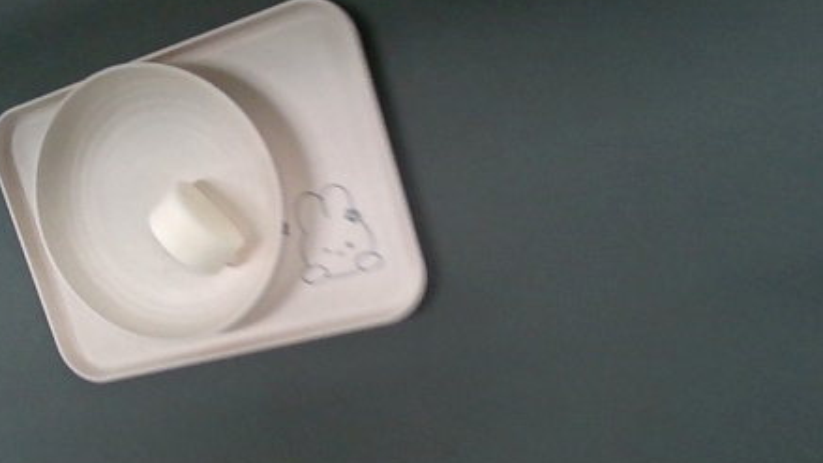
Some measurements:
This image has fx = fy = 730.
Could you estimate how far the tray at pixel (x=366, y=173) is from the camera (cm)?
48 centimetres
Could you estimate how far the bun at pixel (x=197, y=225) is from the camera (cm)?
49 centimetres
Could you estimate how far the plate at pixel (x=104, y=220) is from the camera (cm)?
54 centimetres
